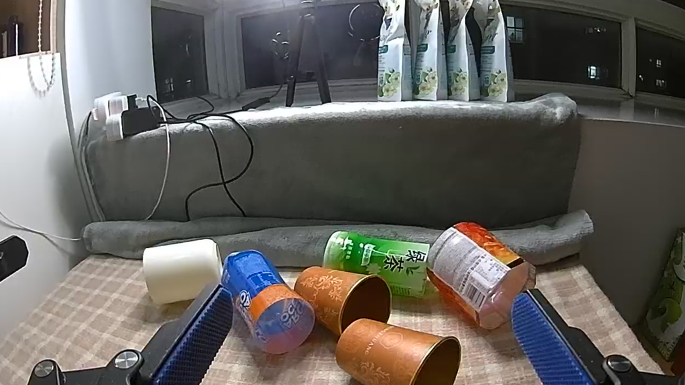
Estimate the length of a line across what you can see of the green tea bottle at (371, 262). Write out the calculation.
Actual span ≈ 11.6 cm
Edge pixels: (324, 255), (426, 271)
Span in the image = √((426 - 324)² + (271 - 255)²) = 103 px
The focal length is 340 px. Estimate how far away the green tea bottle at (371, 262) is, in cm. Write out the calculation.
Distance from the camera = focal length × actual span / span in the image = 340 × 11.6 / 103 = 38.3 cm
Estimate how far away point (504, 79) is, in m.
0.55
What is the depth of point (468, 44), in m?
0.54
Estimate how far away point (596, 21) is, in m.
1.01
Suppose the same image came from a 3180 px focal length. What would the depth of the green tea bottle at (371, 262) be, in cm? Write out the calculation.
Distance from the camera = focal length × actual span / span in the image = 3180 × 11.6 / 103 = 358.1 cm
